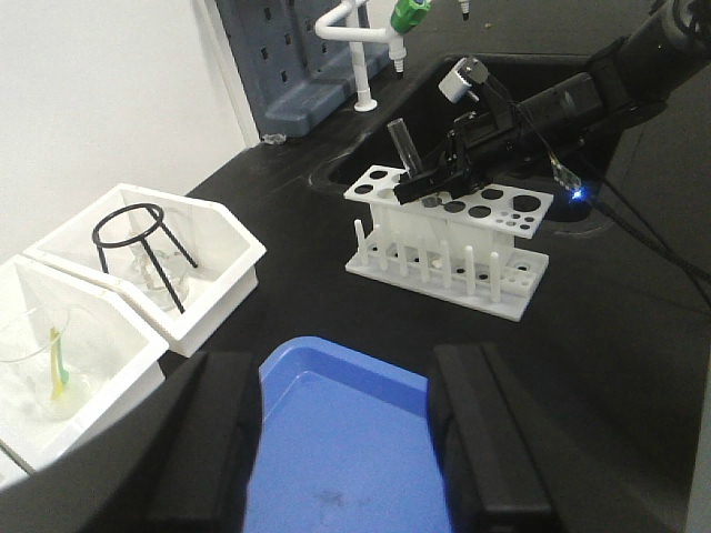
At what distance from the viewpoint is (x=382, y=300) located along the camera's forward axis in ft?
2.06

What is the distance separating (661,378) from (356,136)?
0.61 meters

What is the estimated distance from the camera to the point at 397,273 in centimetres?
64.9

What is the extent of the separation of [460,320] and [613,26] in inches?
33.47

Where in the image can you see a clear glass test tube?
(400,140)

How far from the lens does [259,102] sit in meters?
0.95

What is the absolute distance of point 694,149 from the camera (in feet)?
2.42

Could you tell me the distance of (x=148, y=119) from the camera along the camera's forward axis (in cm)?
81.7

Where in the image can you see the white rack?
(444, 228)

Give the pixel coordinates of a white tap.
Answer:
(358, 51)

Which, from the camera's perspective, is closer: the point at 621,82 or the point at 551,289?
the point at 621,82

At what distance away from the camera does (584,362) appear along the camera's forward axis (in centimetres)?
51.5

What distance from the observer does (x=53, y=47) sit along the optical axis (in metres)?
0.69

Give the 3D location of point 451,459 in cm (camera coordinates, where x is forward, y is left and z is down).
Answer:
(9.9, -2.0, 3.9)

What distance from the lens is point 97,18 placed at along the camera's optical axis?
2.371ft

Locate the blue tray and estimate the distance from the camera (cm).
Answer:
[334,360], 53.6 cm

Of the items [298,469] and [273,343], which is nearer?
[298,469]

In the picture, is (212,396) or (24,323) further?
(24,323)

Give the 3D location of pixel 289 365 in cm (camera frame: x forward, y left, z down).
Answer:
(55.1, 5.5, 12.4)

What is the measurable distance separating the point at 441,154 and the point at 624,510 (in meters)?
0.49

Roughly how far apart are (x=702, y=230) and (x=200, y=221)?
22.93 inches
